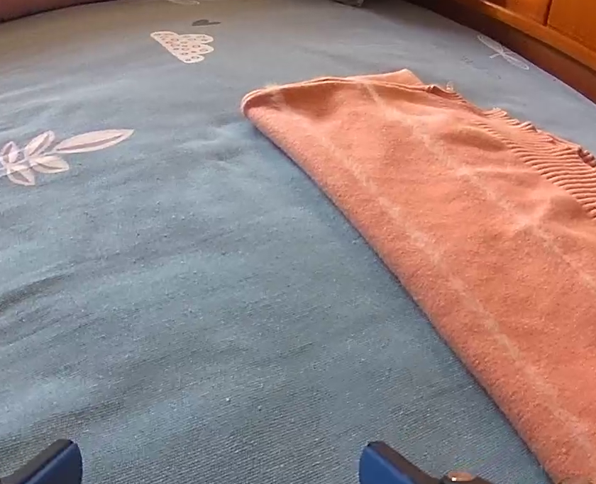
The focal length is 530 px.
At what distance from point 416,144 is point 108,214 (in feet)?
0.800

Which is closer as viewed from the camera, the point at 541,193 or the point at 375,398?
the point at 375,398

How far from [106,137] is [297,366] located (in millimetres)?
271

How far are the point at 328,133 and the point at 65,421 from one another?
29.7cm

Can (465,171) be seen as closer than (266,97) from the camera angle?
Yes

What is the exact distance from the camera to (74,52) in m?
0.591

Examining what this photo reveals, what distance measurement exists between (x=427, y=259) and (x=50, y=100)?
0.388m

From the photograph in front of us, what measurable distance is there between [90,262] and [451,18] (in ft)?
2.718

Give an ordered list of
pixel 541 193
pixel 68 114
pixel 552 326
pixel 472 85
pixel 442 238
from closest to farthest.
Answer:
1. pixel 552 326
2. pixel 442 238
3. pixel 541 193
4. pixel 68 114
5. pixel 472 85

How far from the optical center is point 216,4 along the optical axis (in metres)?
0.795

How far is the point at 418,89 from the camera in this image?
1.717 ft

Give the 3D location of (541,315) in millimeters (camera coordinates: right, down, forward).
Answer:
(145, 38, 288)

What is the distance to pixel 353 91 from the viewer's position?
478 millimetres

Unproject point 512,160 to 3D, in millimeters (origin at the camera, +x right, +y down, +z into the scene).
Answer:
(183, -73, 422)

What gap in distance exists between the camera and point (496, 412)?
25.1 cm

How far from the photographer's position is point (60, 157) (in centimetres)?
39.2

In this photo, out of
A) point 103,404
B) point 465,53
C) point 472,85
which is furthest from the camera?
point 465,53

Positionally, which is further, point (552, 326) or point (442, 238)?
point (442, 238)

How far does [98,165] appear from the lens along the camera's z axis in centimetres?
38.4

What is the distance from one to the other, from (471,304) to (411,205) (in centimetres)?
9.6

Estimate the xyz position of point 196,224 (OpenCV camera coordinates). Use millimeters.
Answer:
(-65, -12, 337)

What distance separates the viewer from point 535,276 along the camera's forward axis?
0.311 meters

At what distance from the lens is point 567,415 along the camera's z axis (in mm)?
230
